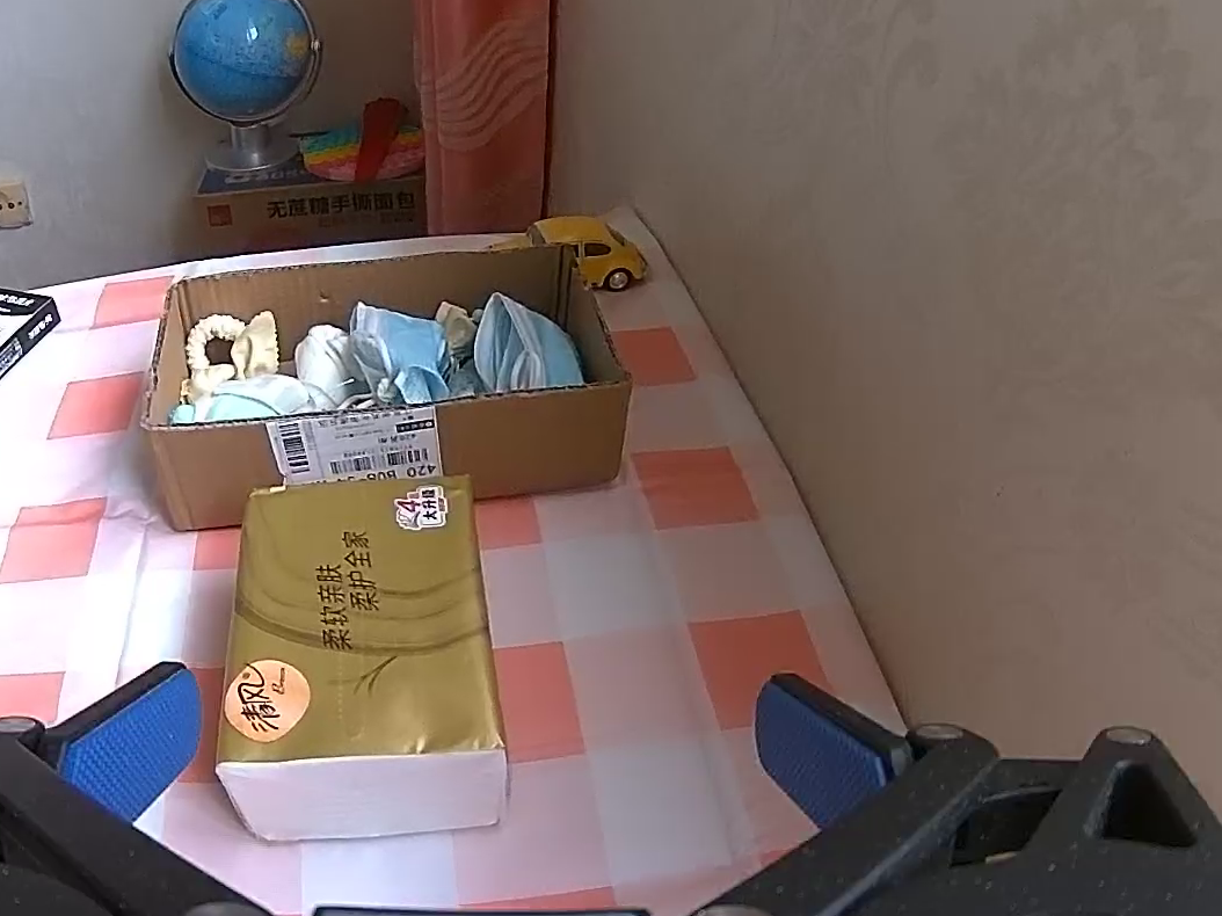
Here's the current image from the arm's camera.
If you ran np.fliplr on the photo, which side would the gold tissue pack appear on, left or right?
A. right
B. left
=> A
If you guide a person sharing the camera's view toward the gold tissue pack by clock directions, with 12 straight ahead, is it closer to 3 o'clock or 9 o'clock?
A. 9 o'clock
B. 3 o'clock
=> A
